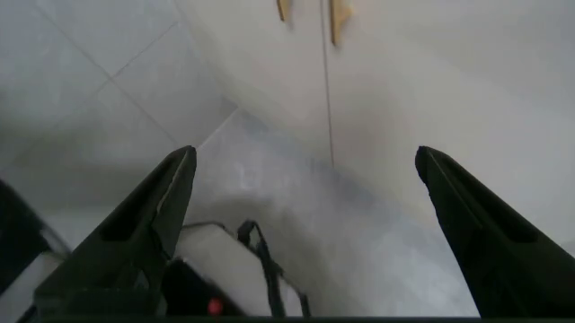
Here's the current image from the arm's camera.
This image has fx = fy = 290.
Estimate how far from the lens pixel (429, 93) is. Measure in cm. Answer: Depth: 37.2 cm.
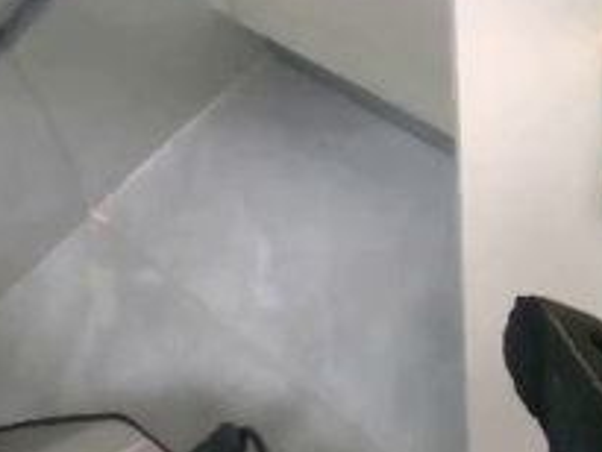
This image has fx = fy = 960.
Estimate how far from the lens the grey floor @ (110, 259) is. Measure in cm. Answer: Depth: 99.0 cm.
